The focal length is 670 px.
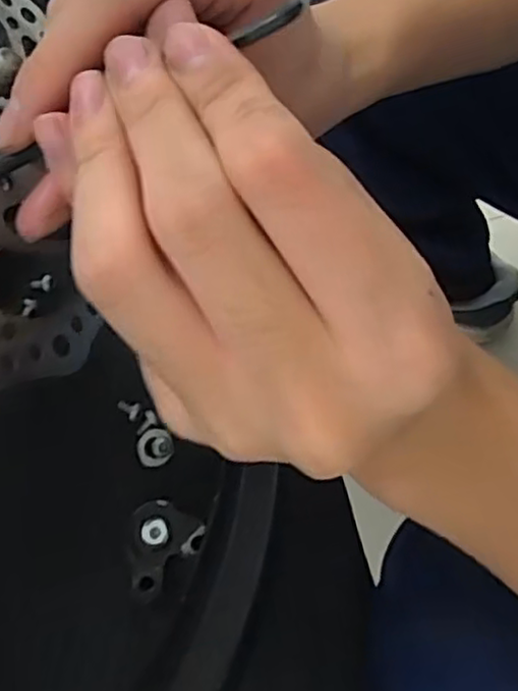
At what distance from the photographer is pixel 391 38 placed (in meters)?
0.236

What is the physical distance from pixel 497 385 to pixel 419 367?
9.2 cm

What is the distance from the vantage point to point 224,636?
0.277 metres

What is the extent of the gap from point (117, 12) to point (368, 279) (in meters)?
0.089

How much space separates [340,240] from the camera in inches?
4.83

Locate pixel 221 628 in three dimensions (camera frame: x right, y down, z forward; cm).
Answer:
(-1.3, 9.8, 27.9)

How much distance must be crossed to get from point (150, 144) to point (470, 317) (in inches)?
24.62

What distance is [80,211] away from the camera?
0.134 m

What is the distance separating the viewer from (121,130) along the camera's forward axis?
14.2cm

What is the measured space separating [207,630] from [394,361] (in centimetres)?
18.4

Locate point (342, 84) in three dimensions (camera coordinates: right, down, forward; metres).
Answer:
(0.030, -0.092, 0.225)

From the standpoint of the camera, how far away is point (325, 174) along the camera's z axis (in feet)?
0.401

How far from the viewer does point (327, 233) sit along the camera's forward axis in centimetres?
12.2

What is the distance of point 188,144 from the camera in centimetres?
12.9

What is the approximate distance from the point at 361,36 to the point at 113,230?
15.4 cm

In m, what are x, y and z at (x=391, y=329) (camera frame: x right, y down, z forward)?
(0.024, -0.003, 0.126)

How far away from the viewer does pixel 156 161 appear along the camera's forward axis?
0.130 metres

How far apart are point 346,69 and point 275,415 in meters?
0.144
